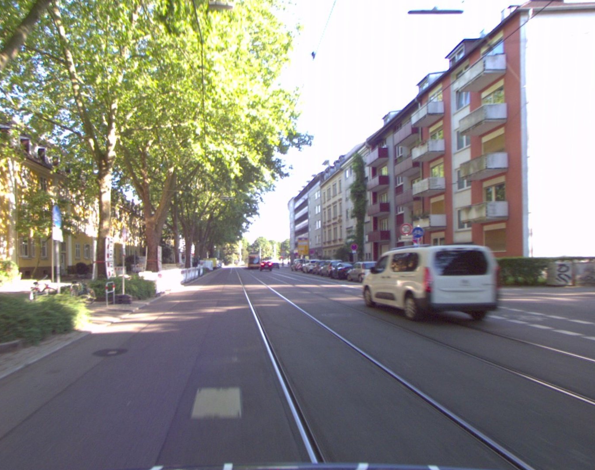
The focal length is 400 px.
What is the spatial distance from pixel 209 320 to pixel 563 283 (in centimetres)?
1710

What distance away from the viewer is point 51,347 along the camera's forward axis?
23.5 feet

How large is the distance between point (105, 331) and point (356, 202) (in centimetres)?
4259

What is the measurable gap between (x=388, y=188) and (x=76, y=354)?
39.9 m

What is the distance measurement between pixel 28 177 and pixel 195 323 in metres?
28.9

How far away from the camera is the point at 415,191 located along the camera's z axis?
33.9 m

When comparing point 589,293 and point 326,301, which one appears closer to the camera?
point 326,301

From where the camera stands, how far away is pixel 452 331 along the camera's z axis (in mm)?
9526

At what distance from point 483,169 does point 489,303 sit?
18.4m

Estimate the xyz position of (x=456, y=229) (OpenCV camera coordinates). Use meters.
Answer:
(10.76, -0.28, 30.66)

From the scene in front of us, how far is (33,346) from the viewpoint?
22.3 feet

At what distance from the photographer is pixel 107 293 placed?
15.0 meters

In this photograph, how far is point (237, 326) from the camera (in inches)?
380

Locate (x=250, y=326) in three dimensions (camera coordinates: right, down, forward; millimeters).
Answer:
(-1271, 2313, 9891)

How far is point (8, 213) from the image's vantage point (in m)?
26.9

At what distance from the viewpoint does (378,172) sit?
46.6m

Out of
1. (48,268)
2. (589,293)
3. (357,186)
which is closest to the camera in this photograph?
(589,293)

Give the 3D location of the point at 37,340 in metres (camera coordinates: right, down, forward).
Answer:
(-5.10, 2.06, 6.95)

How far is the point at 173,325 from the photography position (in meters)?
10.1

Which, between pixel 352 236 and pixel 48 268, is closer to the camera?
pixel 48 268

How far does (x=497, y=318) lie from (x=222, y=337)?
560 cm

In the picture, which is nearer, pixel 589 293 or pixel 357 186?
pixel 589 293

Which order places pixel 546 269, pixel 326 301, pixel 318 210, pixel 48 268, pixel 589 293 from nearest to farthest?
pixel 326 301, pixel 589 293, pixel 546 269, pixel 48 268, pixel 318 210
